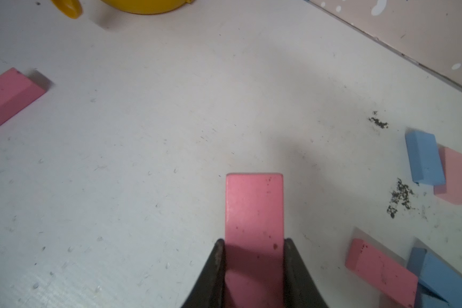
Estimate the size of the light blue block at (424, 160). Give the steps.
Physical size ≈ 6.3 cm
Edge pixels: (419, 131), (429, 184)
Size in the image = √((429 - 419)² + (184 - 131)²) = 54 px
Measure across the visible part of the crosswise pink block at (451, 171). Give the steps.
Physical size ≈ 6.3 cm
Edge pixels: (451, 149), (451, 203)
Size in the image = 203 - 149 = 54 px
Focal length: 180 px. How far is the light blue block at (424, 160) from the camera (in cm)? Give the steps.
Distance from the camera = focal length × physical size / size in the image = 180 × 6.3 / 54 = 21.0 cm
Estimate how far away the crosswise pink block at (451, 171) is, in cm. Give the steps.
Distance from the camera = focal length × physical size / size in the image = 180 × 6.3 / 54 = 21.0 cm
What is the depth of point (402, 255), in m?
0.19
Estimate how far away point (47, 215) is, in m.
0.16
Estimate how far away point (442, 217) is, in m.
0.21
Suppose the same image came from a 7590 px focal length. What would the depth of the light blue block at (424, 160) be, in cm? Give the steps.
Distance from the camera = focal length × physical size / size in the image = 7590 × 6.3 / 54 = 885.5 cm
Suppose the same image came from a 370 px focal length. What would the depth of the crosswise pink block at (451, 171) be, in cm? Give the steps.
Distance from the camera = focal length × physical size / size in the image = 370 × 6.3 / 54 = 43.2 cm
